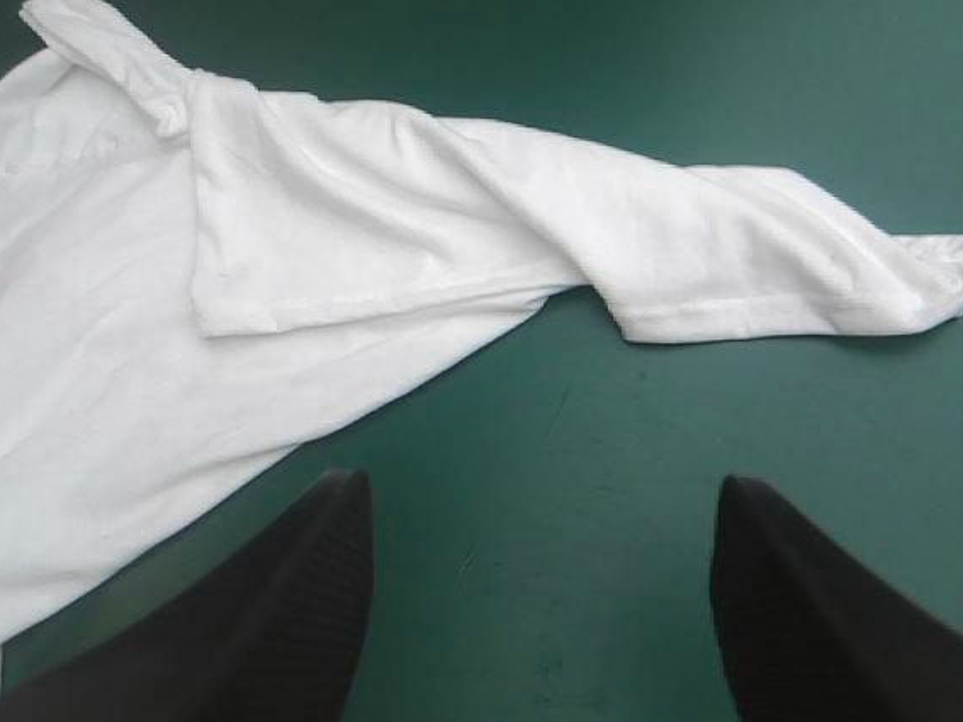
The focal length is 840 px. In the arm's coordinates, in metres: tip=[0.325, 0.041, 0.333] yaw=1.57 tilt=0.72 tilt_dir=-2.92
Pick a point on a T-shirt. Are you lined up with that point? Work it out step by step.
T-shirt: at (384, 225)
Where the gripper would land if lowered vertically: (643, 585)
Offset right in the image ≈ -0.123 m
Offset up in the image ≈ 0.171 m
Image right, in the arm's axes = (cos(yaw), sin(yaw)) = (cos(1.57), sin(1.57)) = (0.001, 1.000)
Image up, in the arm's axes = (-sin(yaw), cos(yaw)) = (-1.000, 0.001)
Move = offset right * image right + offset up * image up = -0.123 * (0.001, 1.000) + 0.171 * (-1.000, 0.001) = (-0.171, -0.123) m
Goal = tip + move = (0.325, 0.041) + (-0.171, -0.123) = (0.154, -0.082) m
Distance to move = sqrt((-0.171)^2 + (-0.123)^2) = 0.211 m
Lined up (within 0.02 m)? 0.211 >= 0.02, so no
